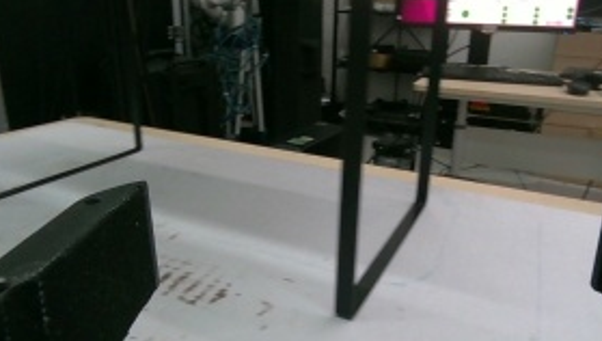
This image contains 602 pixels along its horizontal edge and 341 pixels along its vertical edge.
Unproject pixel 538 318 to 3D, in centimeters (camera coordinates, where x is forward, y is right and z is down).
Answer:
(28.0, 14.7, 9.2)

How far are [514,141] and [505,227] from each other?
1.43 meters

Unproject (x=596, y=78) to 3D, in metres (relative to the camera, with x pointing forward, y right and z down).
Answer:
(1.295, 0.853, -0.265)

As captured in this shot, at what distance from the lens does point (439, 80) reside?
0.40m

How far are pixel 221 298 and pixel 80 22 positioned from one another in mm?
2110

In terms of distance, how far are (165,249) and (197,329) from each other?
10.3cm

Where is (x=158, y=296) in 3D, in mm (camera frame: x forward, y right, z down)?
(305, -90, 81)

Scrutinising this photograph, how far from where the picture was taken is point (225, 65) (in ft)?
7.98

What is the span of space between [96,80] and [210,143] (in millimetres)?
1802

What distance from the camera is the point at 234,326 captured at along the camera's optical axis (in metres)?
0.28

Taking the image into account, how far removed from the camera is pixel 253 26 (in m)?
2.52

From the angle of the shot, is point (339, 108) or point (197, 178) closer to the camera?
point (197, 178)

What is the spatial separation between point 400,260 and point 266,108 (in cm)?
241.8

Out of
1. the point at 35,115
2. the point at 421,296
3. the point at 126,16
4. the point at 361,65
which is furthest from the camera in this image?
the point at 35,115

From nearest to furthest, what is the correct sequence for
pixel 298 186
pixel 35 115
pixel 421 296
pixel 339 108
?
pixel 421 296 → pixel 298 186 → pixel 35 115 → pixel 339 108

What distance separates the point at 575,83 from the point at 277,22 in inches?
64.66

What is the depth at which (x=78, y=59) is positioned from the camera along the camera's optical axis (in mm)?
2100

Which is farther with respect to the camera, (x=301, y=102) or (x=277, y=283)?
(x=301, y=102)

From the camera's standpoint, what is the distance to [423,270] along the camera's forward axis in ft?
1.10

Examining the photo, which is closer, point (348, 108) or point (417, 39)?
point (348, 108)

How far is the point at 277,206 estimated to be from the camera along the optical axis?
43.9 centimetres

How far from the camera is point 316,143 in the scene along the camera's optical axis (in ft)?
5.91

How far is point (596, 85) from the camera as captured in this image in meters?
1.29
